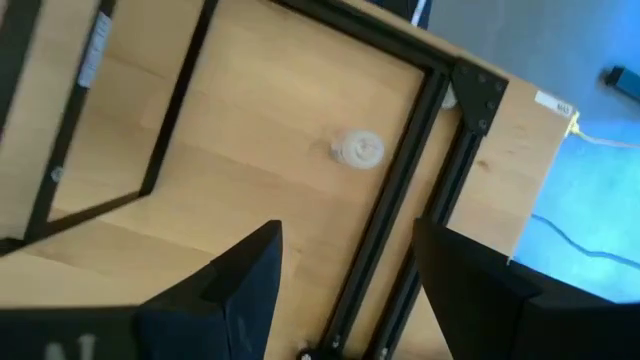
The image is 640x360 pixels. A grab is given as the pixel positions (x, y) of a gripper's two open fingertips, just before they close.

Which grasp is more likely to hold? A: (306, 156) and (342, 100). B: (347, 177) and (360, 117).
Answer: B

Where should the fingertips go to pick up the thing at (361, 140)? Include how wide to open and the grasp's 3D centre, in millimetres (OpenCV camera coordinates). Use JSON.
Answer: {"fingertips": [[350, 176], [361, 119]], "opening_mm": 51, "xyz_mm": [32, -26, 292]}

